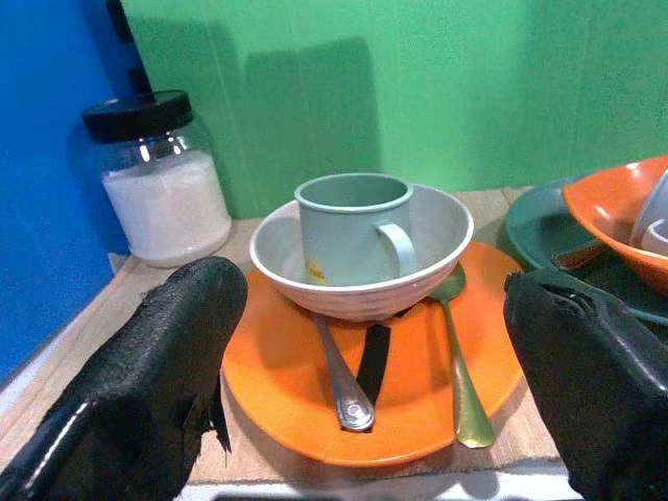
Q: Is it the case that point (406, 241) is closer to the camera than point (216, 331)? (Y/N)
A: N.
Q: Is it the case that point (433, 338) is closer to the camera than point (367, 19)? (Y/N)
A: Y.
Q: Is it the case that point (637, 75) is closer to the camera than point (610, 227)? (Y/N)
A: N.
